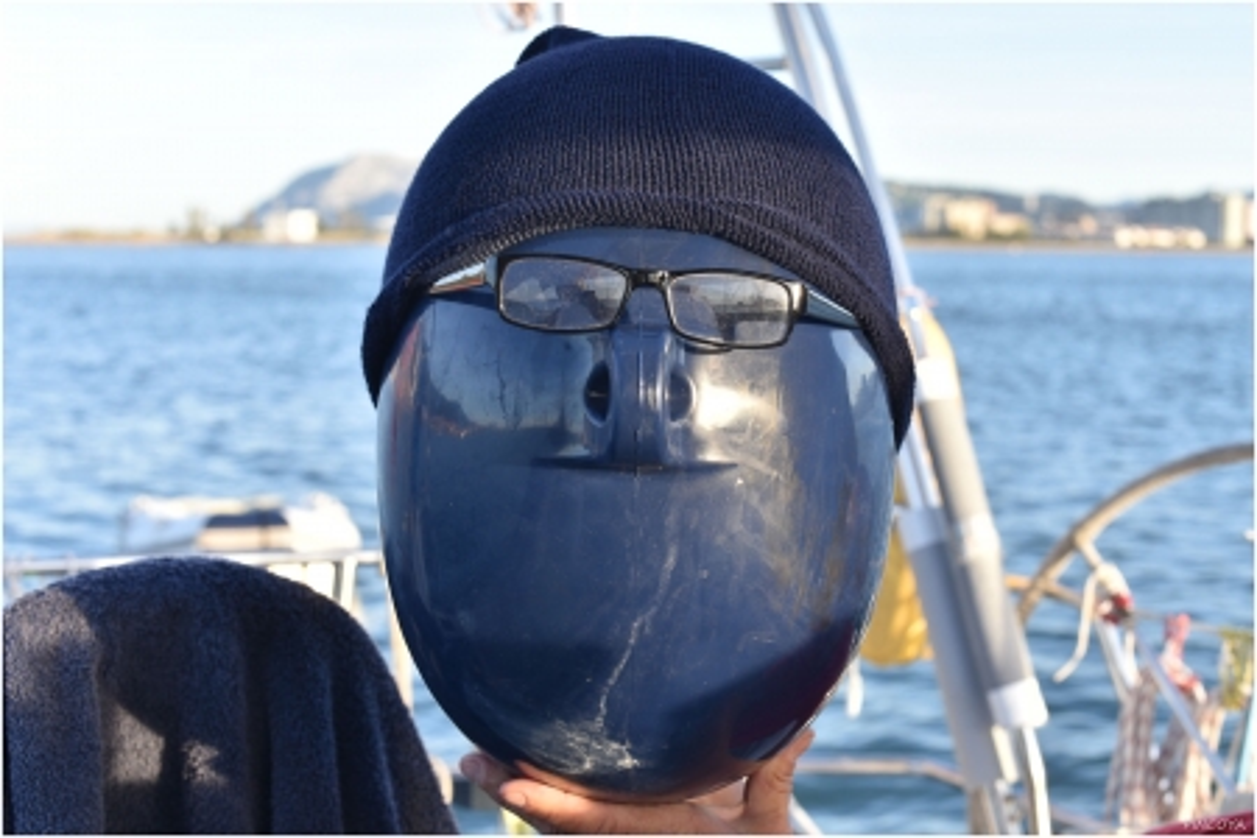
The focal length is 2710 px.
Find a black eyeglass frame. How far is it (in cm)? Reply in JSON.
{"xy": [663, 283], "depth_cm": 117.6}
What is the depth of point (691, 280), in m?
1.181
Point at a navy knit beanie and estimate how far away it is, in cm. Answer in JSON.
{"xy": [643, 174], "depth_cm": 119.6}
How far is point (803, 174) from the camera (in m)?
1.244
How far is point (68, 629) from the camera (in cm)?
140.9
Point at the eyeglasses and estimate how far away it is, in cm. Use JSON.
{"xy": [682, 294], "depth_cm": 117.7}
